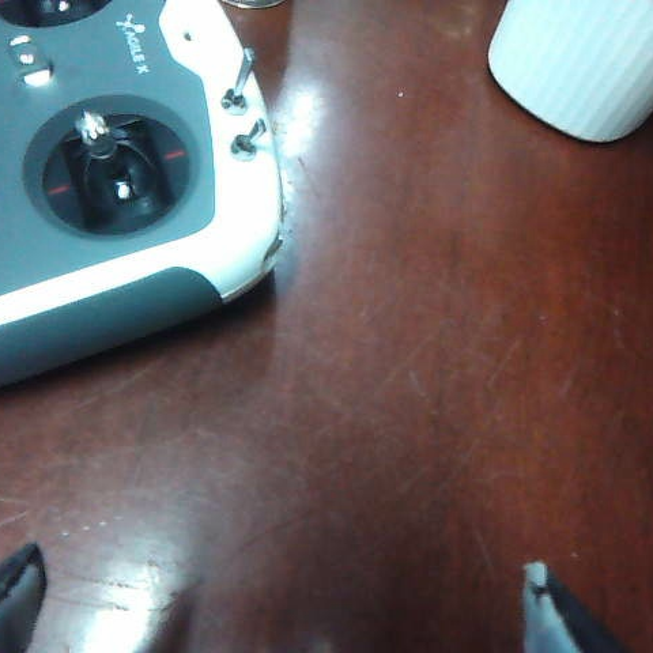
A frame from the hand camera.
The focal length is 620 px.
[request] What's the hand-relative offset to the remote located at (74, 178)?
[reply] left by 77 mm, up by 26 mm, forward by 129 mm
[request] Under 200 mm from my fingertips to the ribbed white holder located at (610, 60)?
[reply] no
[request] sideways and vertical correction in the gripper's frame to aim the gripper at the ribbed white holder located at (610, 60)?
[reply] right by 120 mm, up by 51 mm
